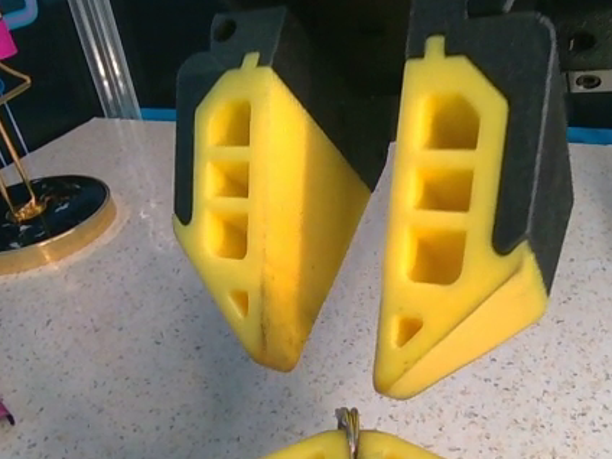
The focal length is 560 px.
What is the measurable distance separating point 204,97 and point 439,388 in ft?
0.84

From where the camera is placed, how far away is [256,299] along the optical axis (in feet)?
0.38

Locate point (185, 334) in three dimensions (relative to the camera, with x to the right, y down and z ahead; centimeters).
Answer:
(-8.4, 7.4, 39.9)

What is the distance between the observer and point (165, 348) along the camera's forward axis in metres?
0.39

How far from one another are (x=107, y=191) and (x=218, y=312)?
0.739 ft

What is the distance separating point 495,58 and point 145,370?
33.5 cm

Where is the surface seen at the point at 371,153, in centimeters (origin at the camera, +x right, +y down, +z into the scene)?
(1.9, -2.2, 16.2)

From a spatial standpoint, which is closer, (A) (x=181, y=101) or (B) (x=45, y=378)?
(A) (x=181, y=101)

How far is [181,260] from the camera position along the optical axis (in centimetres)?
48.4

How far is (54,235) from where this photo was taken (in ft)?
1.66

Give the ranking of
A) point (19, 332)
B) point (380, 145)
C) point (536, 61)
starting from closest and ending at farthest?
point (536, 61), point (380, 145), point (19, 332)

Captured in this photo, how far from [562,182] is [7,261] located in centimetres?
49.2

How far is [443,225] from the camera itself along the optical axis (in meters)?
0.10

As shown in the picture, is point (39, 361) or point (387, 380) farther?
point (39, 361)

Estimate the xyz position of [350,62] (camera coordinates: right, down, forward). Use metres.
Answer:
(0.011, -0.041, 0.142)

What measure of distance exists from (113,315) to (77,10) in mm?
540

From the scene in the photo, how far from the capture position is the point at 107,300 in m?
0.45

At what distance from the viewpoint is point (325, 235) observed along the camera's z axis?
13.7 cm

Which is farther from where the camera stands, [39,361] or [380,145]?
[39,361]

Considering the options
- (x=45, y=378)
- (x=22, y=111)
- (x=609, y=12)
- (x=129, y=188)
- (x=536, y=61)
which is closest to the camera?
(x=536, y=61)

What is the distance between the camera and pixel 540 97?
88mm

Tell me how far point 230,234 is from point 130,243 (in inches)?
16.48

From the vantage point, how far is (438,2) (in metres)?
0.10
